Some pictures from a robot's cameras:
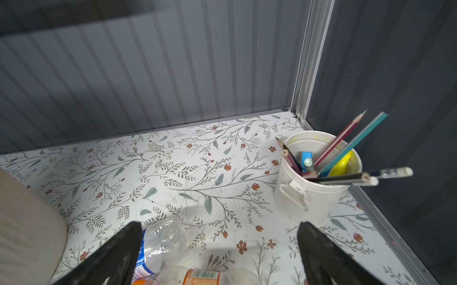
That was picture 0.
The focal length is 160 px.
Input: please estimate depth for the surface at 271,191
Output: 30.9 cm
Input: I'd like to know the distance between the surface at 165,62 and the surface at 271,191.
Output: 38.5 cm
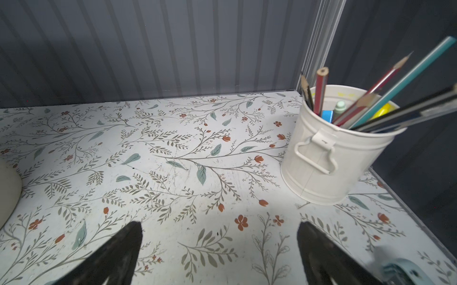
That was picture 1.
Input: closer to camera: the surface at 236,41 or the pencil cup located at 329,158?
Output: The pencil cup located at 329,158
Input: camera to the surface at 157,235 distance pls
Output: 19.1 cm
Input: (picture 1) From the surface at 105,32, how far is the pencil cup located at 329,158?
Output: 49.7 cm
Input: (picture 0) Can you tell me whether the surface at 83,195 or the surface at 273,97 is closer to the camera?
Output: The surface at 83,195
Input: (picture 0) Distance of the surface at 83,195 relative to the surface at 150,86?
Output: 29.2 cm
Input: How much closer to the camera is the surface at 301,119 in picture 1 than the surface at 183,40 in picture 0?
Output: 20.6 cm
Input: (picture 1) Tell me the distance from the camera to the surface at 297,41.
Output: 41.0 cm
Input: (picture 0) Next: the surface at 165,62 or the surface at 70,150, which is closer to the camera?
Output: The surface at 165,62
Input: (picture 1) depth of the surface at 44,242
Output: 18.8 cm
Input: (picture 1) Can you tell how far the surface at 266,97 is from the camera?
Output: 42.5 cm
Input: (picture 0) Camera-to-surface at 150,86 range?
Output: 45.0 cm
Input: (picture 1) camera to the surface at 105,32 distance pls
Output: 37.0 cm
